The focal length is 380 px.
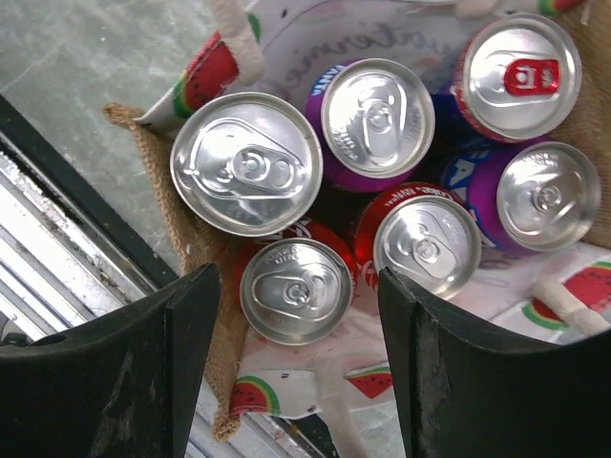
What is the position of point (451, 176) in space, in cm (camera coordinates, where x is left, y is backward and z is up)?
(-7.9, -21.5, 2.8)

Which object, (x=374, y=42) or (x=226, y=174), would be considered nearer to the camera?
(x=226, y=174)

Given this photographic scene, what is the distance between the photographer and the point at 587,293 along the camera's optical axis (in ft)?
0.55

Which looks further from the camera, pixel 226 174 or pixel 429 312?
pixel 226 174

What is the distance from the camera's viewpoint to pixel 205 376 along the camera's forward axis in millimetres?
141

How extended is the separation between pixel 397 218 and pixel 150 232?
0.20 metres

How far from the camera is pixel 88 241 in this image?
0.28 metres

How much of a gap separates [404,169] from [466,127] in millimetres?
34

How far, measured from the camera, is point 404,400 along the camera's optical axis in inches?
4.18

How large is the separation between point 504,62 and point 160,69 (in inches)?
8.95

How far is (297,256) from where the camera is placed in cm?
17.7

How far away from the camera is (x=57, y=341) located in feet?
0.24

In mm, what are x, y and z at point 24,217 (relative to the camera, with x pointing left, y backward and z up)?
(215, -277, 7)

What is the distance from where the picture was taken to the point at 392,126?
0.17 m

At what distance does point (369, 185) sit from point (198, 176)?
0.08 m

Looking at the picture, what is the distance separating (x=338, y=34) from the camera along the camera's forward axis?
0.640 ft

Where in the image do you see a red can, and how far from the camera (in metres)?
[296,291], 0.178 metres

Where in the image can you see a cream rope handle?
[564, 302]
